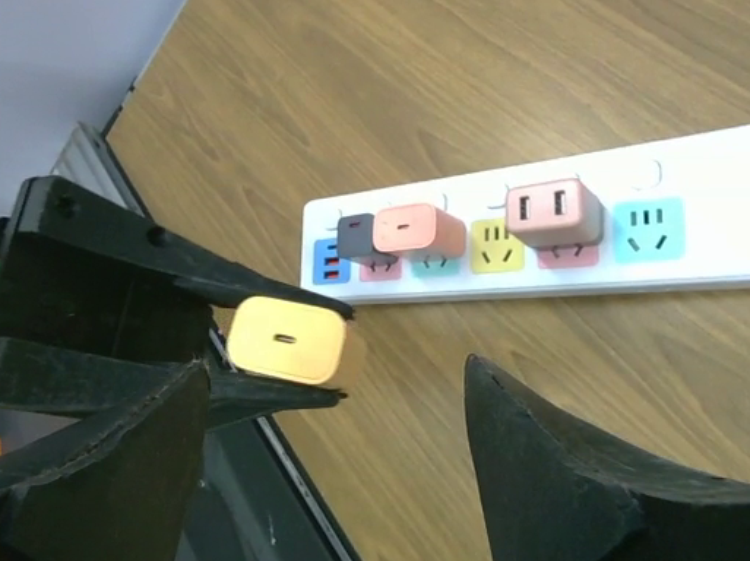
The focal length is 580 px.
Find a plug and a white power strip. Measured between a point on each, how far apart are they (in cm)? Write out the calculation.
Plug: pixel (559, 212), depth ≈ 28.7 cm
White power strip: pixel (695, 205), depth ≈ 29.2 cm
Gap in the image plane ≈ 7.2 cm
Depth gap = 29.2 − 28.7 = 0.5 cm
Total distance = √(gap in the image plane² + depth gap²) = √(7.2² + 0.5²) = 7.2 cm
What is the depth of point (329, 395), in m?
0.220
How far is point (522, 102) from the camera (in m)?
0.385
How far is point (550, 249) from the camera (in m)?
0.331
